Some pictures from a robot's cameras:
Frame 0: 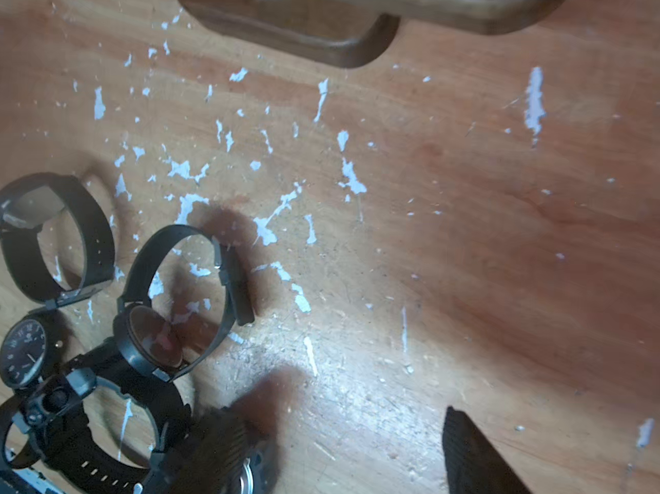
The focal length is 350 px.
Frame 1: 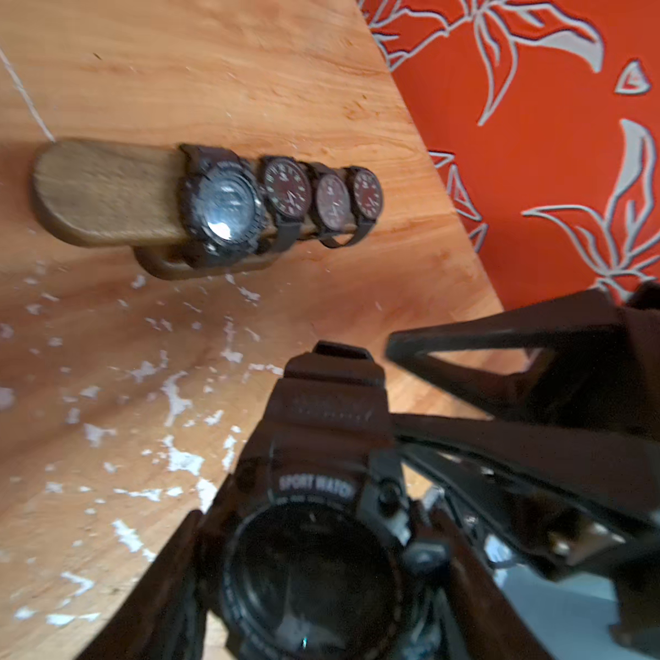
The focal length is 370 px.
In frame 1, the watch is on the left.
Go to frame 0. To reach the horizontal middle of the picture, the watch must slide right.
